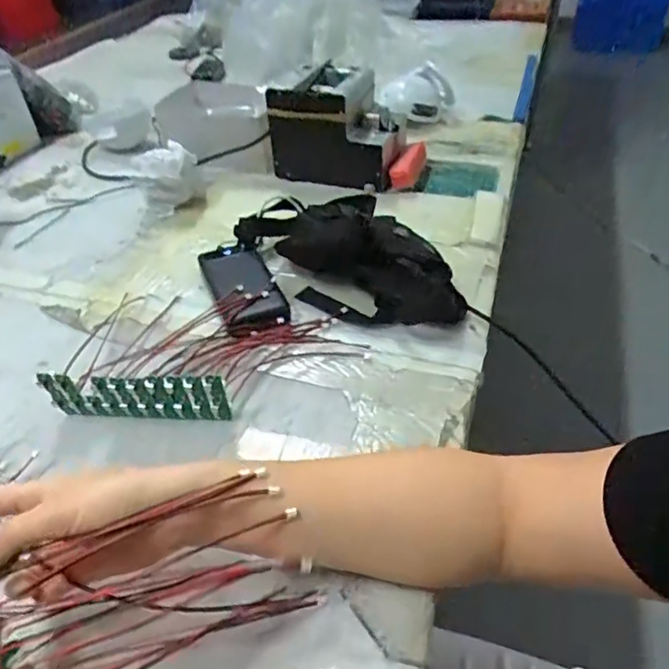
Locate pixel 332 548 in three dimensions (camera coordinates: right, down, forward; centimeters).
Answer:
(-0.1, 14.1, 36.9)

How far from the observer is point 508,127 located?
1023mm

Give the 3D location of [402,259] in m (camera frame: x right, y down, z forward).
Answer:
(0.076, -0.083, 0.619)

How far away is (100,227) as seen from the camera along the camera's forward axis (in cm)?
78.4

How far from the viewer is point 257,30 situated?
1.092m

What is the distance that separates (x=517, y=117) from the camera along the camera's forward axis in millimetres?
1069

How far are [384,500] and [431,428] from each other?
140 millimetres

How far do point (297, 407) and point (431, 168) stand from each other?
56.8 cm

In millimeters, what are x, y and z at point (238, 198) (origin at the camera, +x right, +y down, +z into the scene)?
(-146, -207, 848)

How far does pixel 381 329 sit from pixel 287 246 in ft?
0.560

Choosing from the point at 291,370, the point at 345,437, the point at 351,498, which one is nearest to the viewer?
the point at 351,498

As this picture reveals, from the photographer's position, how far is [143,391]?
487 millimetres

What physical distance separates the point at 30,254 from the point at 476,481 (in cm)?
65.3

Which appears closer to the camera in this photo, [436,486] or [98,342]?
[436,486]

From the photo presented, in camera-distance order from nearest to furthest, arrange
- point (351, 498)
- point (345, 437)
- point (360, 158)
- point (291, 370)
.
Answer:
1. point (351, 498)
2. point (345, 437)
3. point (291, 370)
4. point (360, 158)

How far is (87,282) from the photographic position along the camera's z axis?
0.687 metres

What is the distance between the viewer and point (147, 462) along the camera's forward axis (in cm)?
50.3

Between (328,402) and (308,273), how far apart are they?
211mm

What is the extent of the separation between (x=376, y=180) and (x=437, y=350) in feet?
1.218

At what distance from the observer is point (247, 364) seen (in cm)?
56.9

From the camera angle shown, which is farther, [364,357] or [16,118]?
[16,118]

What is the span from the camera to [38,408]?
21.01 inches

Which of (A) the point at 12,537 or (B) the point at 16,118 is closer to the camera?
(A) the point at 12,537
